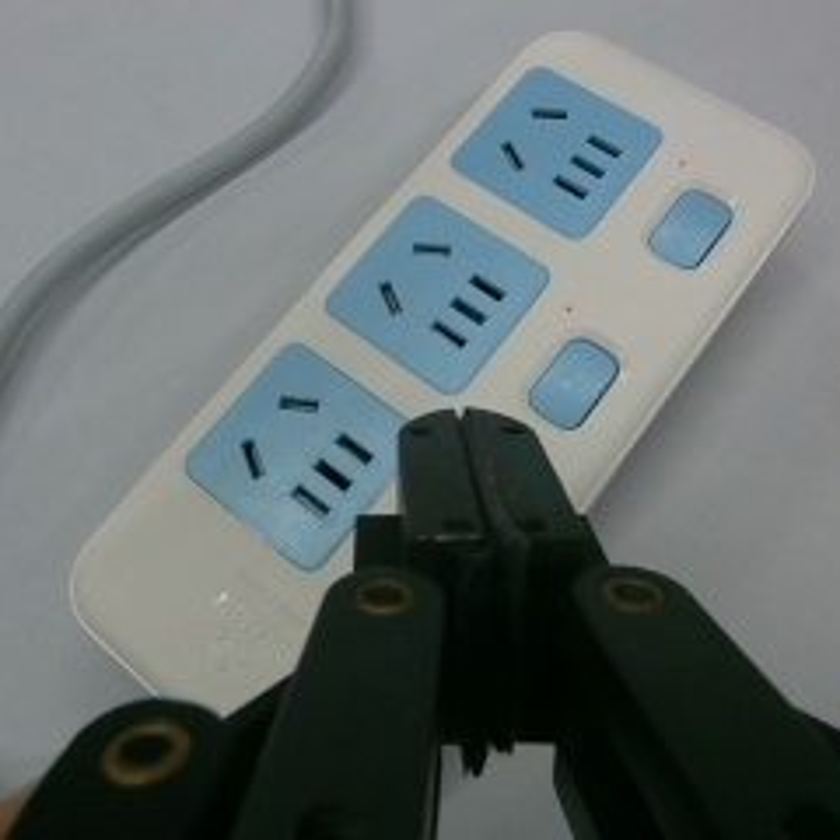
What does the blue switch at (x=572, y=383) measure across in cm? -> 1.1
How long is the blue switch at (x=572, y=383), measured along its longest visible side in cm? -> 1.7
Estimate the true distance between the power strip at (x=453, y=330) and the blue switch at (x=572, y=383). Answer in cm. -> 2.5
